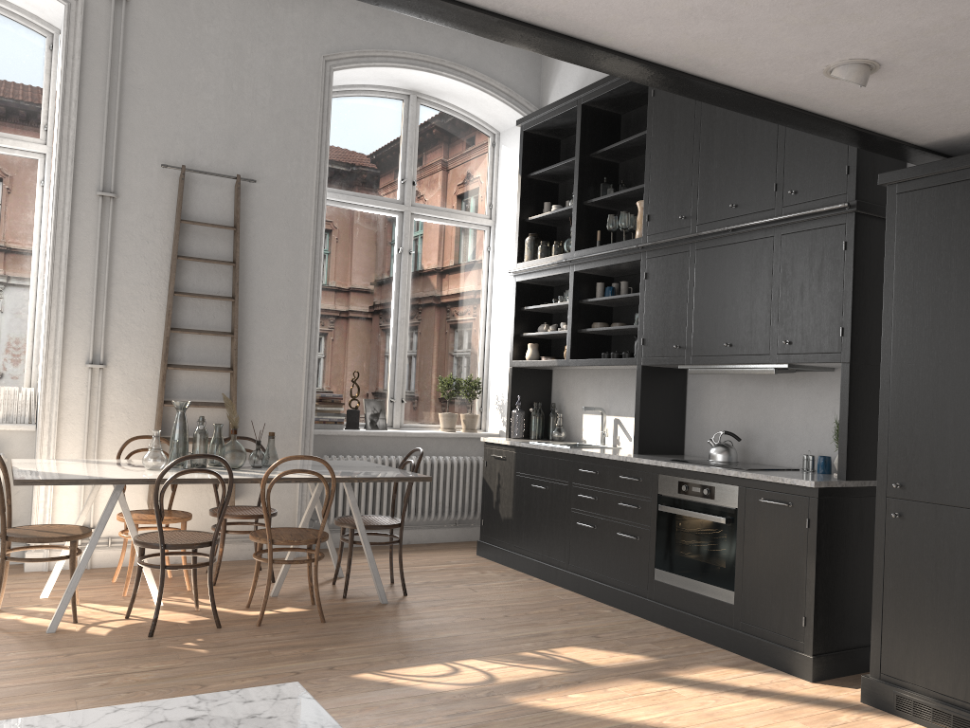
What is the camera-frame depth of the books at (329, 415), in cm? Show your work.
Edges: (315, 414), (343, 415)
Real span across the view ~ 23.1 cm
Apparent span = sqrt((343 - 315)**2 + (415 - 414)**2) = 28 px
Focal length ~ 840 px
Distance = focal length * real span / apparent span = 840 * 23.1 / 28 = 693.0 cm
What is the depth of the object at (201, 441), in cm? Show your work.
Edges: (202, 415), (198, 467)
Real span across the view ~ 30.8 cm
Apparent span = sqrt((202 - 198)**2 + (467 - 415)**2) = 52 px
Distance = focal length * real span / apparent span = 840 * 30.8 / 52 = 497.5 cm
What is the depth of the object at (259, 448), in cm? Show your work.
Edges: (263, 424), (260, 468)
Real span across the view ~ 26.5 cm
Apparent span = sqrt((263 - 260)**2 + (468 - 424)**2) = 44 px
Distance = focal length * real span / apparent span = 840 * 26.5 / 44 = 505.9 cm
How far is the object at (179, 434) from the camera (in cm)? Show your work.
Edges: (178, 400), (174, 460)
Real span across the view ~ 35.6 cm
Apparent span = sqrt((178 - 174)**2 + (460 - 400)**2) = 60 px
Distance = focal length * real span / apparent span = 840 * 35.6 / 60 = 498.4 cm
